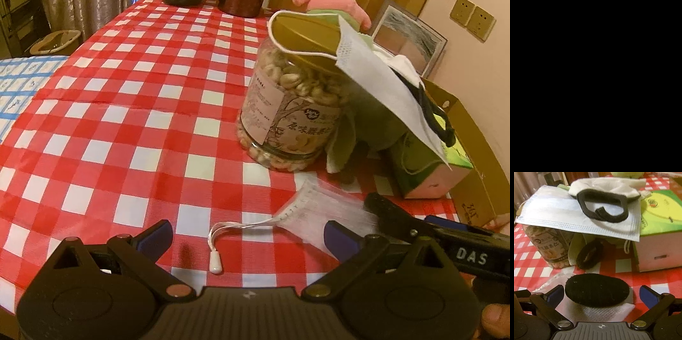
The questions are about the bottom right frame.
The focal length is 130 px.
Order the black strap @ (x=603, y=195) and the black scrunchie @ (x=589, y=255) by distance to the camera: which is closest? Going with the black strap.
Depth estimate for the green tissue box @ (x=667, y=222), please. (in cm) It's roughly 14cm from the lens.
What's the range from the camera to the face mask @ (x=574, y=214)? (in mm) It's roughly 152mm from the lens.
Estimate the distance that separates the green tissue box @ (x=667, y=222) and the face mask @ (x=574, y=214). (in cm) That's roughly 11cm.
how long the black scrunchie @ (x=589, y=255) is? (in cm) 6cm or so.
